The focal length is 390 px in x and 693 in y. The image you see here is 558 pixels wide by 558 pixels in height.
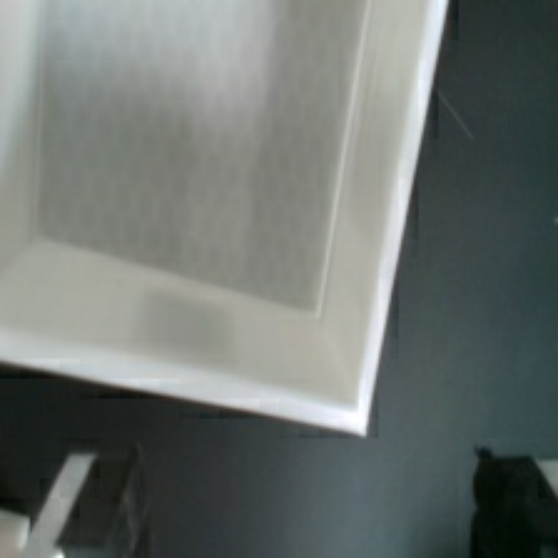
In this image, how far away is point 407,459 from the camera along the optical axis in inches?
6.71

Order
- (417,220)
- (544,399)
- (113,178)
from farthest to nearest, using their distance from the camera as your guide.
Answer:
(544,399) > (417,220) > (113,178)

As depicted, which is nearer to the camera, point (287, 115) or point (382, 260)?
point (382, 260)

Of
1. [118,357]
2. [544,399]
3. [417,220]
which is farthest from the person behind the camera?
[544,399]

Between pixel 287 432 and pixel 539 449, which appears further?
pixel 539 449

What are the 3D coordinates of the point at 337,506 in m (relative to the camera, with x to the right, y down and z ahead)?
(0.023, 0.056, 0.168)

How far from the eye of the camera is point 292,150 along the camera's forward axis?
13.5 cm

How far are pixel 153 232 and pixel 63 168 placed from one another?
0.029 meters

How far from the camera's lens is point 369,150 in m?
0.123

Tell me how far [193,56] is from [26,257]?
0.061 m

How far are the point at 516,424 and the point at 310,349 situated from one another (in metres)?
0.111

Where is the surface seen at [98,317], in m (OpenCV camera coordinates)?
(-0.051, 0.007, 0.109)

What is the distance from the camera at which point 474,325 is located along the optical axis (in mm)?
165

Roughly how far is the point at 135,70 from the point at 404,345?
4.52 inches

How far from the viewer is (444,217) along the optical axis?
0.153 meters

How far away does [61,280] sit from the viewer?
0.385 feet

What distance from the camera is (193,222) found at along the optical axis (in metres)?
0.133

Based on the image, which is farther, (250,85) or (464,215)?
(464,215)

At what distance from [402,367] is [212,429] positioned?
7.8cm

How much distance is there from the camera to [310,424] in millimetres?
159

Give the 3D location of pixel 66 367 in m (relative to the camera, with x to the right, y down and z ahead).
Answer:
(-0.053, 0.013, 0.097)

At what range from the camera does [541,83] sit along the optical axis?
5.92 inches

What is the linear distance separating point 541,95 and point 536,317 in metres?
0.053
